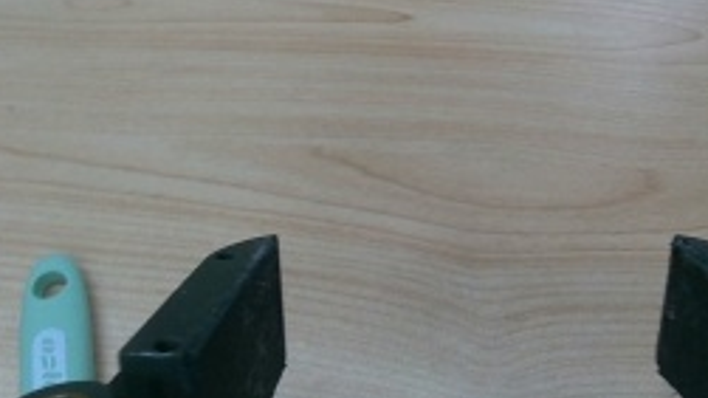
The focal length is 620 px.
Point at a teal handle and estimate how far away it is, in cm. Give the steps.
Position in the image: (55, 311)
Endpoints: (21, 323), (88, 323)
Apparent span = 88 - 21 = 67 px
True span ≈ 1.5 cm
Depth = focal length * true span / apparent span = 620 * 1.5 / 67 = 13.9 cm
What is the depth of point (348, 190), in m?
0.172
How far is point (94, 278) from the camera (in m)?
0.155
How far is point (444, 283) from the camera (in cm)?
15.9
